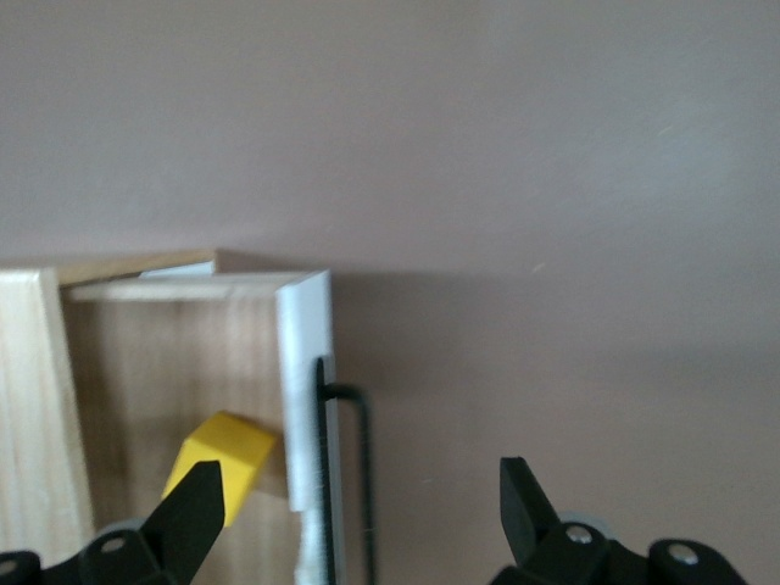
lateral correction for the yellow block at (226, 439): Left
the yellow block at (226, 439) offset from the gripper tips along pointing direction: 17.0 cm
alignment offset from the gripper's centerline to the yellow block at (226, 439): Left: 10.8 cm and down: 6.5 cm
